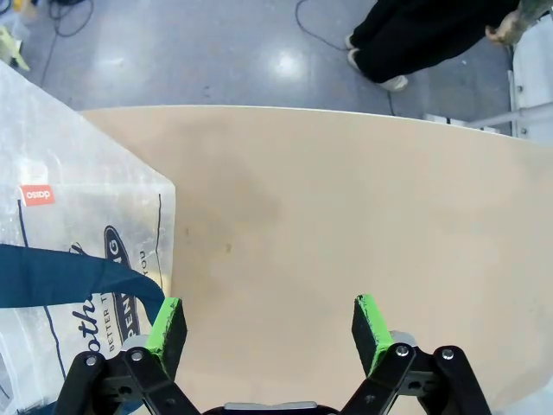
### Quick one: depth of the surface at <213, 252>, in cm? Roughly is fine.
The camera is 41 cm from the surface at <213, 252>.

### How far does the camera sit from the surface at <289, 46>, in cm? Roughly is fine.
Around 125 cm.

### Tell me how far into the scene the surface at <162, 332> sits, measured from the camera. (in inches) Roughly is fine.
About 4 in.

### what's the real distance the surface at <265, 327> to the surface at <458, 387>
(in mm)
approx 366 mm

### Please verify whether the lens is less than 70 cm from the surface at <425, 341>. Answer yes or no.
yes

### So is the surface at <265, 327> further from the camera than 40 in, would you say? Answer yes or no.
no

